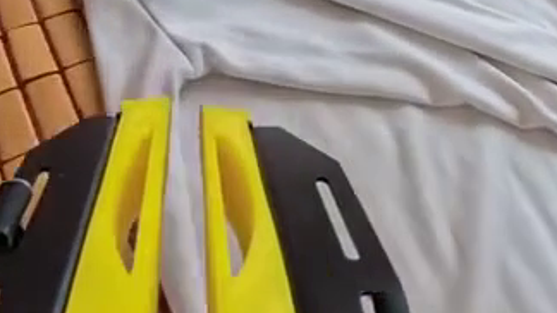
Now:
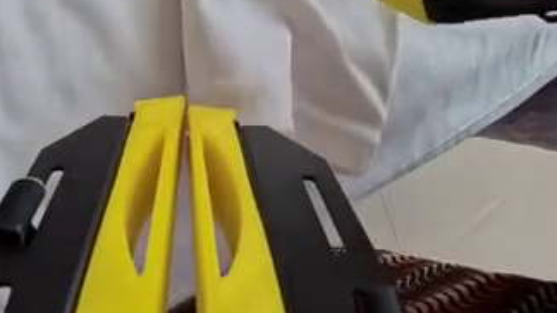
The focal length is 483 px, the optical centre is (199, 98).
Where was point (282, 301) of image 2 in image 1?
on the gripper
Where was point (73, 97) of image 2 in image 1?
out of view
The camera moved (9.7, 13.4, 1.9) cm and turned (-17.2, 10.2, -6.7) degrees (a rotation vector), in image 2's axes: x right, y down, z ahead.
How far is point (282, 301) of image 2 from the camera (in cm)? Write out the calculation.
Same point in image 1: it moves with the camera, so can't triangulate
Depth ≈ 7.3 cm
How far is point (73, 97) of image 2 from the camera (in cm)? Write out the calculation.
Same point in image 1: out of view, so can't triangulate
Depth ≈ 19.9 cm
